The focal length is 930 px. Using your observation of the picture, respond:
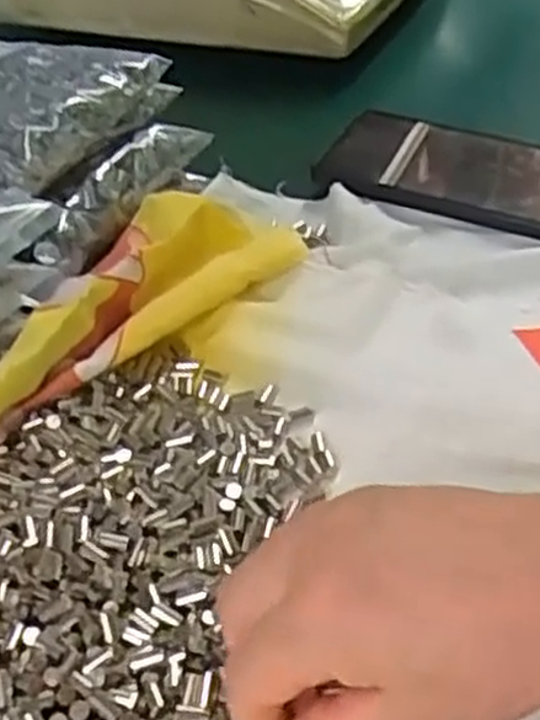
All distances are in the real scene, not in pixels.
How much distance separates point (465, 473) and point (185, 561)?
0.114 meters

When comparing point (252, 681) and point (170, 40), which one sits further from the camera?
point (170, 40)

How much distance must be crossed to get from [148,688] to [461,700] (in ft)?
0.356

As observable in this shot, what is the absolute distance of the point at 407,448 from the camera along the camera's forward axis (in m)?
0.372

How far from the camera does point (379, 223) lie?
500 mm

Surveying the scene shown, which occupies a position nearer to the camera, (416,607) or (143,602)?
(416,607)

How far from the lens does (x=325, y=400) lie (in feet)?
1.326

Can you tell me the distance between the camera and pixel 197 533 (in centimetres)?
34.9

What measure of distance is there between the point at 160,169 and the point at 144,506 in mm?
205

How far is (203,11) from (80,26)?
113mm

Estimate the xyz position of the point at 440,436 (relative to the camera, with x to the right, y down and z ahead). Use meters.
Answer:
(0.070, 0.031, 0.372)

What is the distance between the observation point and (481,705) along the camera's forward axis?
24.2cm

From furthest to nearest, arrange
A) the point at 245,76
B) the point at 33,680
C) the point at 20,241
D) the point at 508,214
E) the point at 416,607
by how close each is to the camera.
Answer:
the point at 245,76
the point at 508,214
the point at 20,241
the point at 33,680
the point at 416,607

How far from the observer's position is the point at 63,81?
0.464 metres

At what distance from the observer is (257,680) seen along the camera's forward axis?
256 millimetres

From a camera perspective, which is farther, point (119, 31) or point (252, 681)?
point (119, 31)

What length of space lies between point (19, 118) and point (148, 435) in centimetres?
16.0

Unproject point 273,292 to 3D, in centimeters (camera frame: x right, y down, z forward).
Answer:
(0.2, -3.3, 46.1)

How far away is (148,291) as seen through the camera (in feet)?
1.446

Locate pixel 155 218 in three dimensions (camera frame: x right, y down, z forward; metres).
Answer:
(-0.056, -0.070, 0.464)

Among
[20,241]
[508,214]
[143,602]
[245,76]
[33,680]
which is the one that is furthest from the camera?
[245,76]

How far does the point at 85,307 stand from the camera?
1.335 feet

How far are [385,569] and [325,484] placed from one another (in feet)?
0.422
